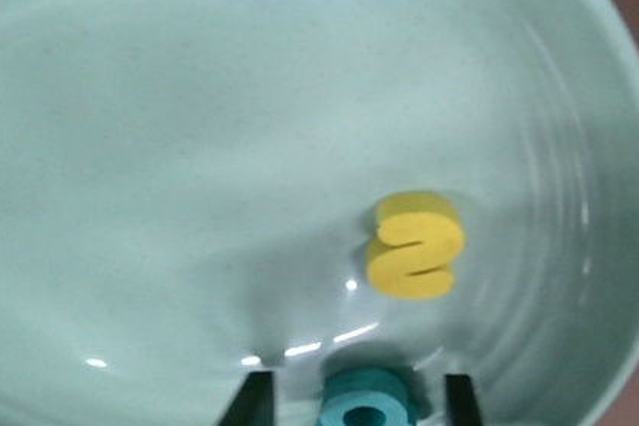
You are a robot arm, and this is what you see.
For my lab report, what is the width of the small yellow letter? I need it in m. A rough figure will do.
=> 0.02m
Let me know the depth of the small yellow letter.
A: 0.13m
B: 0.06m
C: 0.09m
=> A
